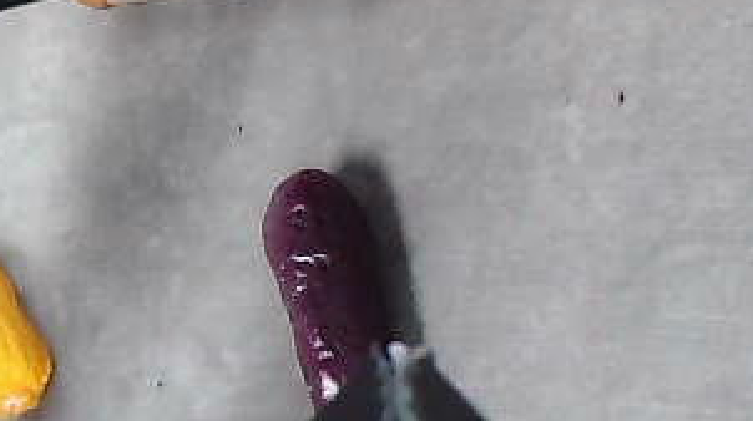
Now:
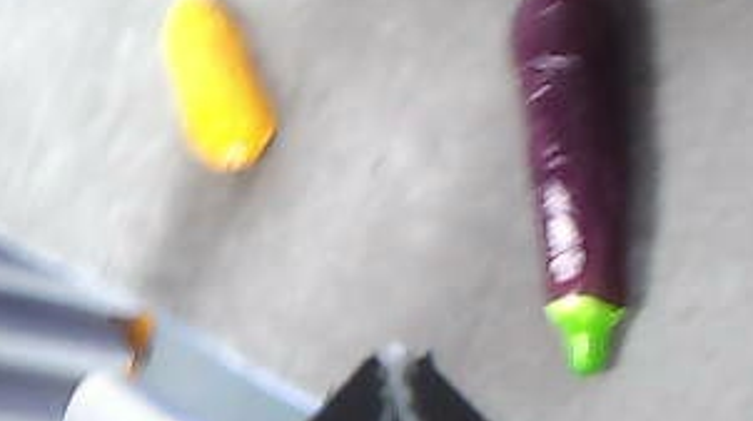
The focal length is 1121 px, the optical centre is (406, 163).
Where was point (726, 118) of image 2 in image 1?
[472, 283]
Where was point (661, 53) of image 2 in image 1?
[406, 231]
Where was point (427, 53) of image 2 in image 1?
[193, 265]
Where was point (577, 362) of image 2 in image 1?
out of view
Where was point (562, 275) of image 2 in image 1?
out of view
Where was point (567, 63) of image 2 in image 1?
[319, 257]
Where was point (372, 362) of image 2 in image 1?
on the gripper
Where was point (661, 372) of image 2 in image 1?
out of view
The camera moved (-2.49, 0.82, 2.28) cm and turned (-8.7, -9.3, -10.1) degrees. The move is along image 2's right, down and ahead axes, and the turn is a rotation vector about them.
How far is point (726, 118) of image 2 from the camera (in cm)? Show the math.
In image 1: (472, 283)
Lens distortion: small
Corrected for the turn = (472, 283) rotated by (8.7, 9.3, 10.1) degrees = (649, 140)
Shift in x = 649 - 726 = -77 px
Pixels from centre = 649 - 406 = 243 px
Depth = (focal length * move right - pixels from centre * move ahead) / shift = (1121 * (-2.49) - 243 * 2.28) / (-77) = (-2791.29 - 554.04) / (-77) = -3345.33 / (-77) = 43.4 cm
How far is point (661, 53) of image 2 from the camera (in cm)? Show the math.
In image 1: (406, 231)
Lens distortion: small
Corrected for the turn = (406, 231) rotated by (8.7, 9.3, 10.1) degrees = (592, 76)
Shift in x = 592 - 661 = -69 px
Pixels from centre = 592 - 406 = 186 px
Depth = (focal length * move right - pixels from centre * move ahead) / shift = (1121 * (-2.49) - 186 * 2.28) / (-69) = (-2791.29 - 424.08) / (-69) = -3215.37 / (-69) = 46.6 cm
